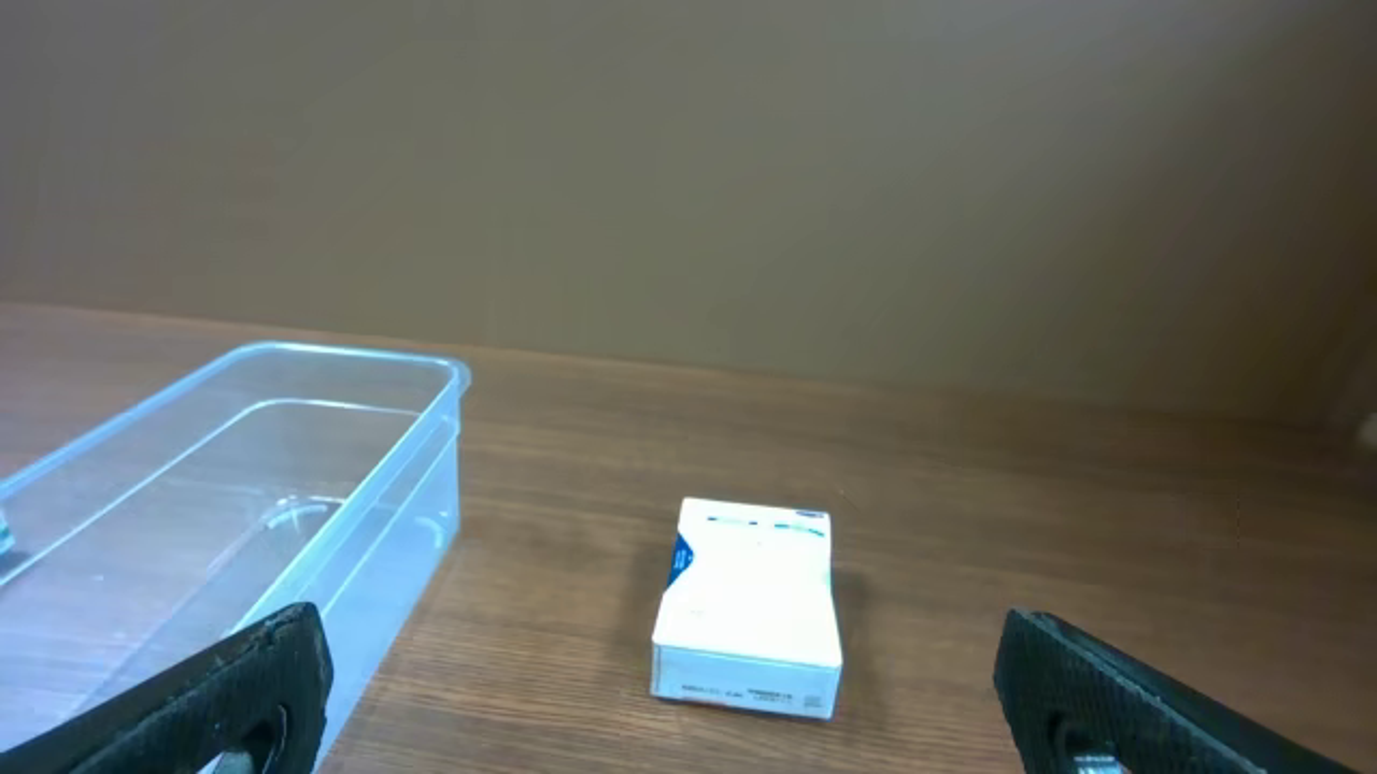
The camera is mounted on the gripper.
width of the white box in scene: 3.1 inches
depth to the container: 15.2 inches
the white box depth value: 11.6 inches
